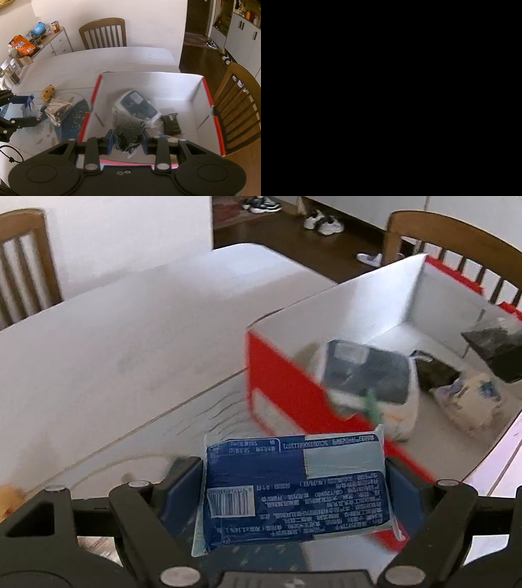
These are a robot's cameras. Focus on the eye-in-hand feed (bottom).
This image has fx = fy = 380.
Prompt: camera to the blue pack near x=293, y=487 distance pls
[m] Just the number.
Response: 0.126

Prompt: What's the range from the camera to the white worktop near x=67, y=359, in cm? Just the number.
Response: 42.3

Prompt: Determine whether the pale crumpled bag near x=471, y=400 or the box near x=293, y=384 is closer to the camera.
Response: box

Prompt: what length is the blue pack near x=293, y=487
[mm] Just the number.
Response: 64

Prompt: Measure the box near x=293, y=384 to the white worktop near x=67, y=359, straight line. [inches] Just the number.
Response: 12.3

